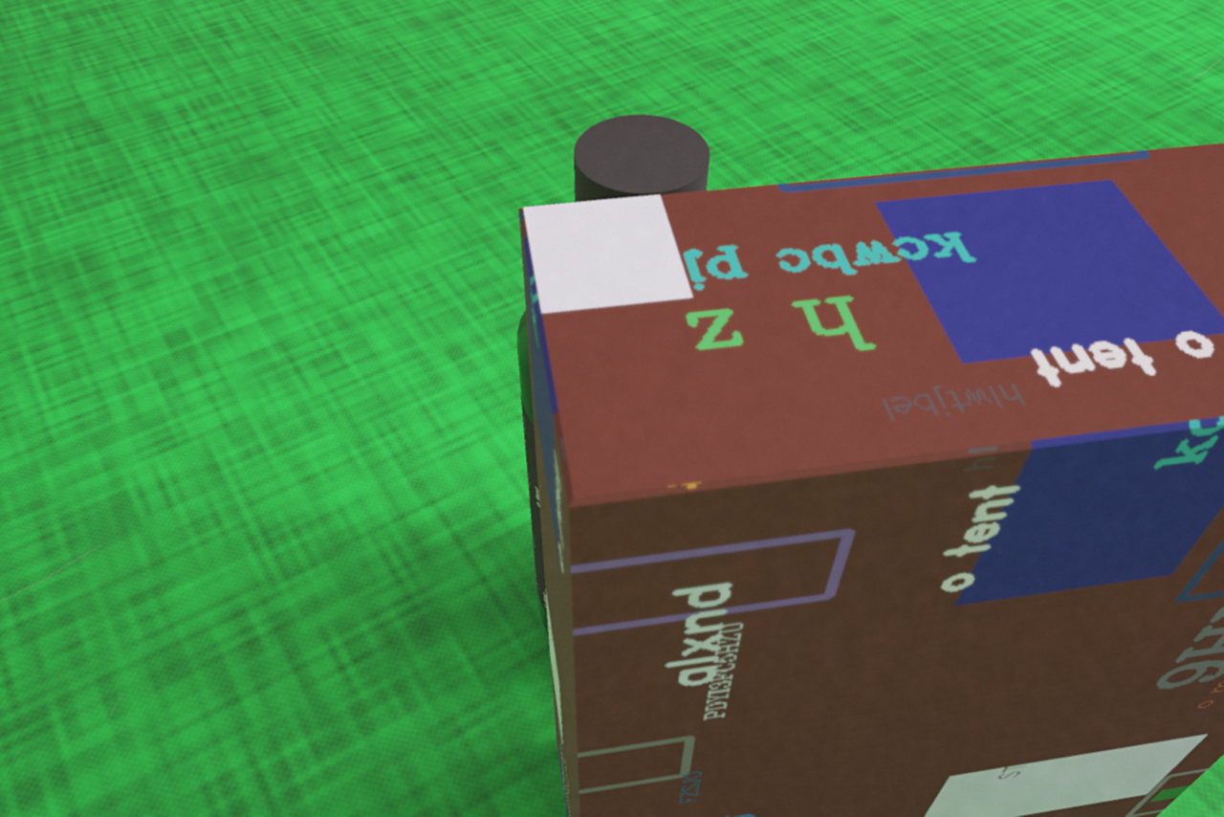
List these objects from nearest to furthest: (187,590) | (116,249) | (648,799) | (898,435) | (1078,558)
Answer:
(898,435), (1078,558), (648,799), (187,590), (116,249)

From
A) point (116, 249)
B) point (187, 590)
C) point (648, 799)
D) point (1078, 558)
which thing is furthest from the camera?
point (116, 249)

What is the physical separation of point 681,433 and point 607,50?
52.1 centimetres

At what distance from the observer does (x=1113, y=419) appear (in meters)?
0.142

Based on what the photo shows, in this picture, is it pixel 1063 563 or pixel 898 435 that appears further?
pixel 1063 563

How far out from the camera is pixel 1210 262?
164 millimetres

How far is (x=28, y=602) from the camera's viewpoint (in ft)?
1.179

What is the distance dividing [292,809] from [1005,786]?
20.5cm

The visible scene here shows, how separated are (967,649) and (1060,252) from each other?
0.070m

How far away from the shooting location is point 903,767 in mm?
220

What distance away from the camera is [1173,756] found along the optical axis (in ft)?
0.801

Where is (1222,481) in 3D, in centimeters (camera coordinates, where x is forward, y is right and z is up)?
(15.4, 9.1, -1.1)

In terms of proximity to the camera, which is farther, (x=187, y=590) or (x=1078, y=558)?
(x=187, y=590)

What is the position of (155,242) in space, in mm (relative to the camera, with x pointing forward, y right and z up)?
(490, -217, 79)

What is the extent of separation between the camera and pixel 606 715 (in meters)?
0.178

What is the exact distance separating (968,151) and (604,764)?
17.71 inches

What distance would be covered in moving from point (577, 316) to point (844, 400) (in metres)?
0.041

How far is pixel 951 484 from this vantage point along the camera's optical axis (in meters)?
0.142

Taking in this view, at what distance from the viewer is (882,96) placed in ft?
1.911

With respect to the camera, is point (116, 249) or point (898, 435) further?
point (116, 249)

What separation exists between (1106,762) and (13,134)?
58.0cm

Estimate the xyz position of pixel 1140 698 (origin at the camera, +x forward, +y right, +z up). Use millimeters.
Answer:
(213, 109, -60)

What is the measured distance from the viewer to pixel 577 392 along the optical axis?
14.4cm
